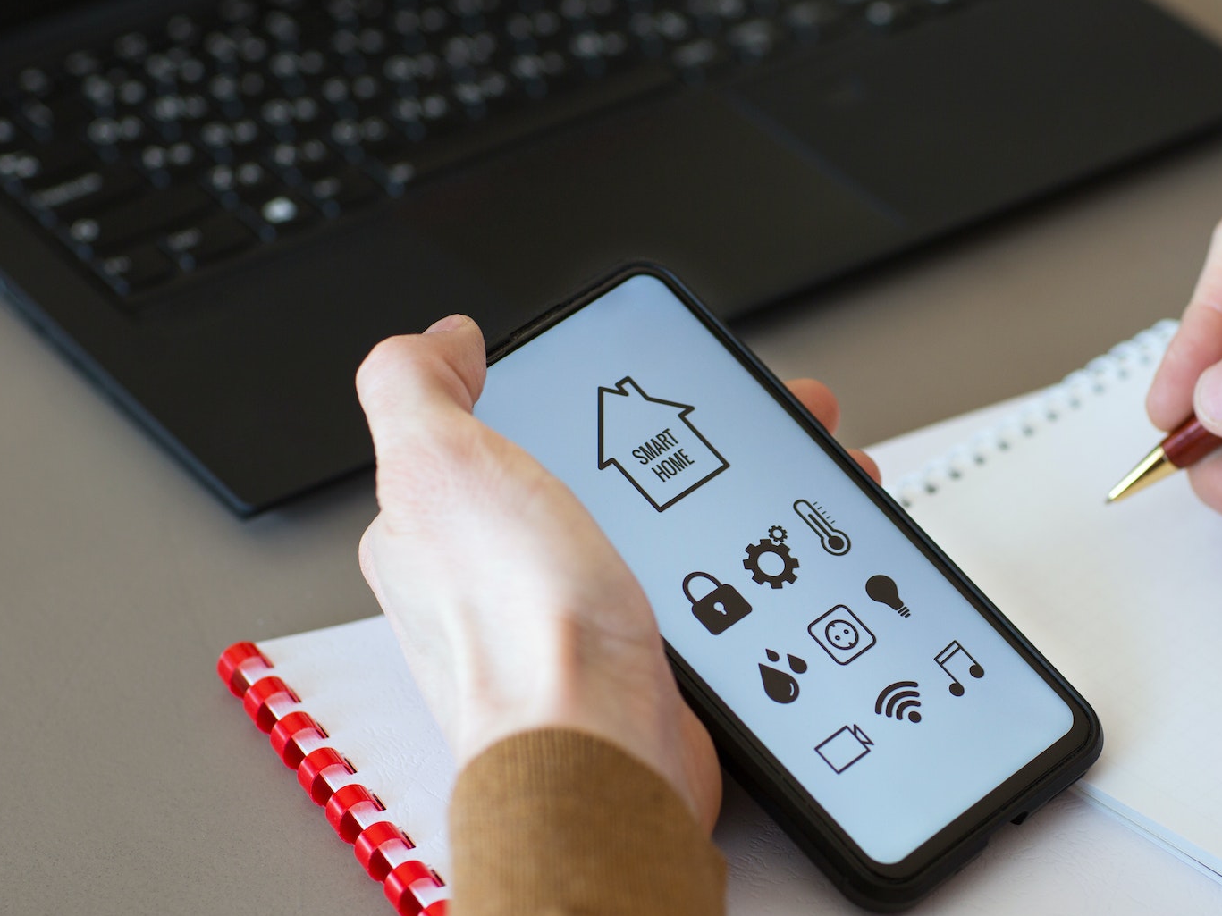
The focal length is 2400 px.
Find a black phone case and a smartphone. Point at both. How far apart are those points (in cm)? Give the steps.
Black phone case: pixel (767, 767), depth ≈ 49.6 cm
Smartphone: pixel (792, 593), depth ≈ 51.8 cm
Offset across the image ≈ 3.6 cm
Depth offset = 51.8 - 49.6 = 2.2 cm
Distance = √(offset across the image² + depth offset²) = √(3.6² + 2.2²) = 4.2 cm
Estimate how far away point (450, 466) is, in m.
0.468
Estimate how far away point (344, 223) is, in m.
0.652
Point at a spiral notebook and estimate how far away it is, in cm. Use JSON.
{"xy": [359, 754], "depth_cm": 52.1}
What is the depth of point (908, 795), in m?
0.500
